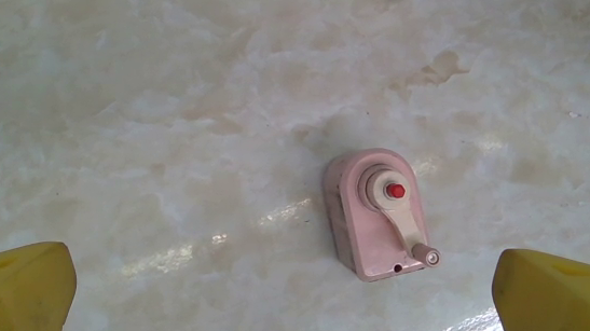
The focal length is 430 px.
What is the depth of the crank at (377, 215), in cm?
29.1
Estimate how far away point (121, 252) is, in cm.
32.9
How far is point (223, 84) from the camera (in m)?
0.371
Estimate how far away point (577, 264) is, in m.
0.083
